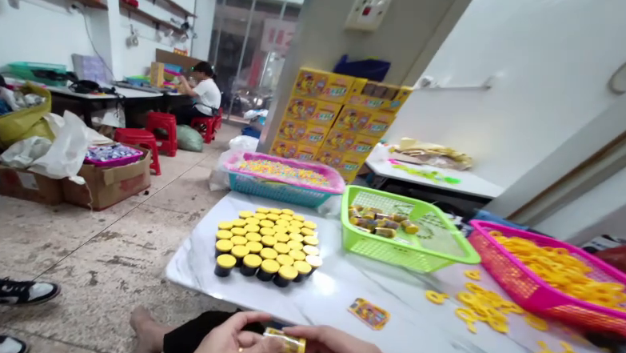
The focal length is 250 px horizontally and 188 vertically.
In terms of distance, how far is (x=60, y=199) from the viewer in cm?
116.8

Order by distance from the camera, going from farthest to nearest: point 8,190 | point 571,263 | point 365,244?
point 8,190
point 571,263
point 365,244

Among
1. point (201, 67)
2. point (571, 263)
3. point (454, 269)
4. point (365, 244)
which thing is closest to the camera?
point (365, 244)

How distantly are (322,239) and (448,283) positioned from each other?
0.286 m

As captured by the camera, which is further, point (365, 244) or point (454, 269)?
point (454, 269)

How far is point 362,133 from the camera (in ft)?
3.022

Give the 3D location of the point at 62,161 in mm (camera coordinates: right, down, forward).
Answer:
(-1194, -124, 958)

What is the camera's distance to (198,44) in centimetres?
395.4

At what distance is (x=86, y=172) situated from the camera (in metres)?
1.130

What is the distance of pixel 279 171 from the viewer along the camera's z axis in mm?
829

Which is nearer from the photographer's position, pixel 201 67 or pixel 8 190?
pixel 8 190

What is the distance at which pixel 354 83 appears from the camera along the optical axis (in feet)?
2.808

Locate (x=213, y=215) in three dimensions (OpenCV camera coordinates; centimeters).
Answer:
(-23.2, 11.9, 54.8)

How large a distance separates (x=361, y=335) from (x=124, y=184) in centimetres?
163.0

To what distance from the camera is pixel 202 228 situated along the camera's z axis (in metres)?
0.486

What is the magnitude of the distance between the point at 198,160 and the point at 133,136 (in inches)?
35.49

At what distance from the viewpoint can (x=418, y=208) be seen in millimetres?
856

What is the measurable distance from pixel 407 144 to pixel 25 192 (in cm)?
265.0

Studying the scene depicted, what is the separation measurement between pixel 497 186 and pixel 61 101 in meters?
3.031

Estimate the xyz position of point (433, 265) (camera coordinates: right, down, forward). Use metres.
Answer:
(0.260, 0.270, 0.629)

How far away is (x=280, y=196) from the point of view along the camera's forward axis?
71.6cm

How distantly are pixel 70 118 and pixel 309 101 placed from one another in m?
1.153

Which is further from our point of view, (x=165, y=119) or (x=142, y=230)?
(x=165, y=119)
